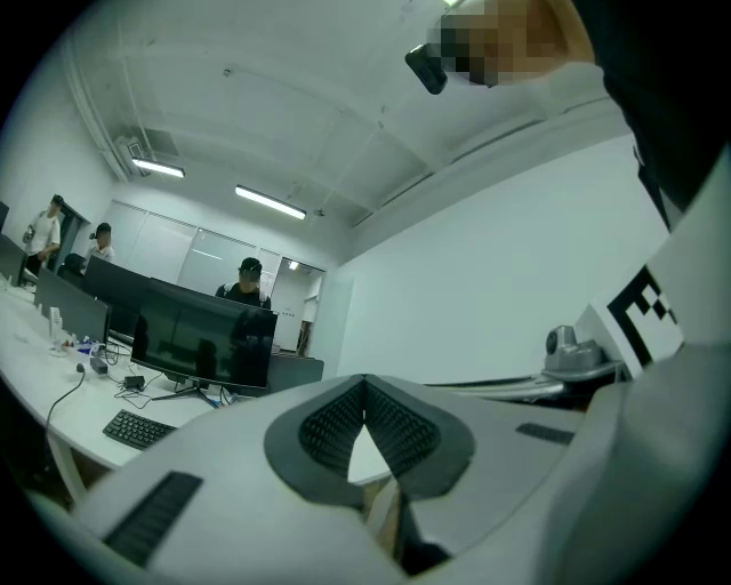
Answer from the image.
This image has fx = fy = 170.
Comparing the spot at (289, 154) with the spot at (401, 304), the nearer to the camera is the spot at (401, 304).
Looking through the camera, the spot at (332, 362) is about 2.62 m away.
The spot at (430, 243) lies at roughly 1.63 m from the camera.
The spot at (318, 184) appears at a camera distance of 2.75 m.
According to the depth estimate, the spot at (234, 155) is 2.06 m from the camera.
